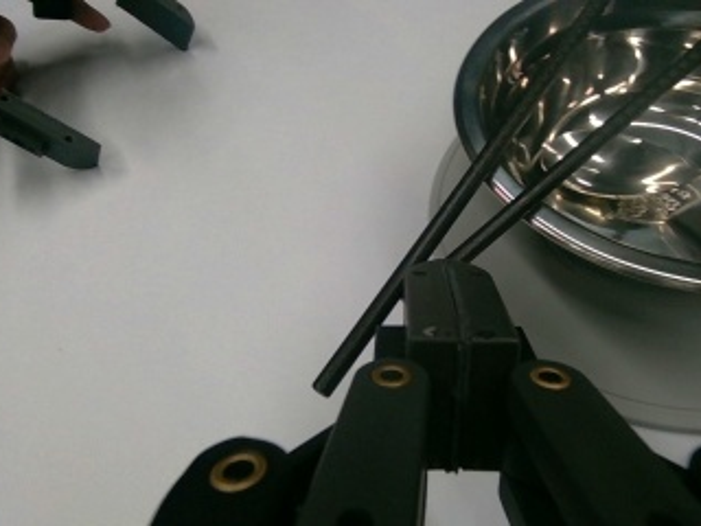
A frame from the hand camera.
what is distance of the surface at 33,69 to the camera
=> Somewhere near 12.2 in.
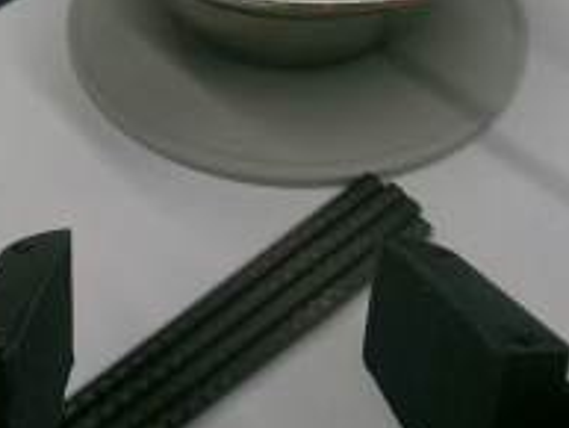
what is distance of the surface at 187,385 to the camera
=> Somewhere near 5.9 in.
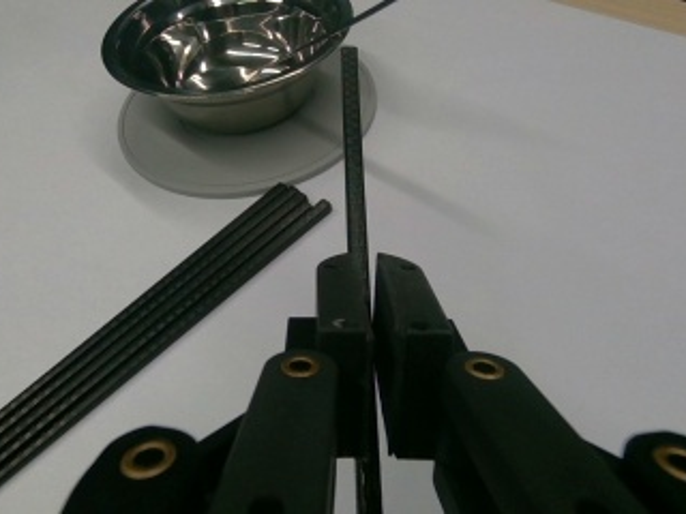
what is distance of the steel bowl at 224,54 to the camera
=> Somewhere near 11.6 in.
